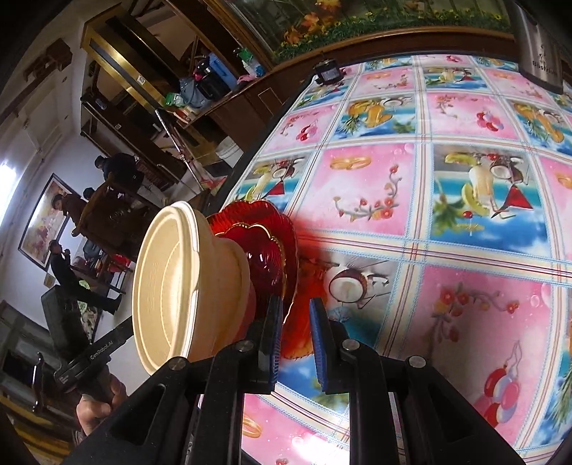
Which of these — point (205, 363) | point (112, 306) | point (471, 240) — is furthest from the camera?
point (112, 306)

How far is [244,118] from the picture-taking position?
1.436m

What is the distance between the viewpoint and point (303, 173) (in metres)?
0.290

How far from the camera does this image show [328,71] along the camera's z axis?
41.8 cm

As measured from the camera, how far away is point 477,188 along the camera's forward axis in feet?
0.477

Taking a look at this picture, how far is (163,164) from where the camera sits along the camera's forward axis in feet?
10.229

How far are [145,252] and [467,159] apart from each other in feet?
1.173

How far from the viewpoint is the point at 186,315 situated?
0.116 metres

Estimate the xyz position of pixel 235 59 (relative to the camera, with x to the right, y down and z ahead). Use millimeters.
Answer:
(-354, -1193, 1149)

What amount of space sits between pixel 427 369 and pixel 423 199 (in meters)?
0.162

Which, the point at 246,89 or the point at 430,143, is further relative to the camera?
the point at 246,89

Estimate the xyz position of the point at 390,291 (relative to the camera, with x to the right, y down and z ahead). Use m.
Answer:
(0.079, 0.044, 0.151)

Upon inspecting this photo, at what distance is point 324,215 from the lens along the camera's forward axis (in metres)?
0.230

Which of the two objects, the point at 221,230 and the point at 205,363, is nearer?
the point at 205,363

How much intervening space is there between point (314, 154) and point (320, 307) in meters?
0.245

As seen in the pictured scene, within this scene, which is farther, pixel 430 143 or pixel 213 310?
pixel 430 143

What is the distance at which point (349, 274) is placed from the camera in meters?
0.178

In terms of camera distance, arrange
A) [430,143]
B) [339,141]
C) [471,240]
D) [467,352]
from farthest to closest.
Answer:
[339,141]
[430,143]
[471,240]
[467,352]

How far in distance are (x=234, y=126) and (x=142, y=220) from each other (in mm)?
973

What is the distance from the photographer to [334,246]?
20.2cm

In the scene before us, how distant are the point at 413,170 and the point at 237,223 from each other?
200 millimetres

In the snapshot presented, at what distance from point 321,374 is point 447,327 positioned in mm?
109

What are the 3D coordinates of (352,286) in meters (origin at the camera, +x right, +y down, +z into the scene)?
(0.055, 0.043, 0.171)
